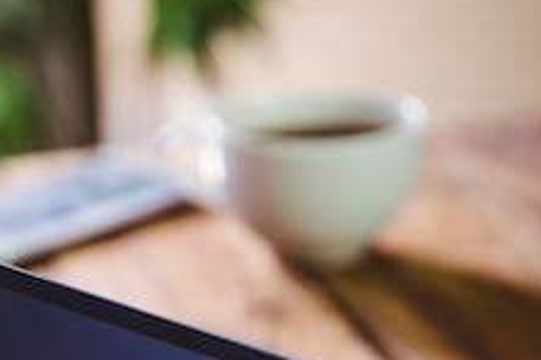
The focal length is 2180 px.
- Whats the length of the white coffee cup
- ~10.3 cm
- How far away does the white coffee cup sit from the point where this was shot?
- ~85.6 cm
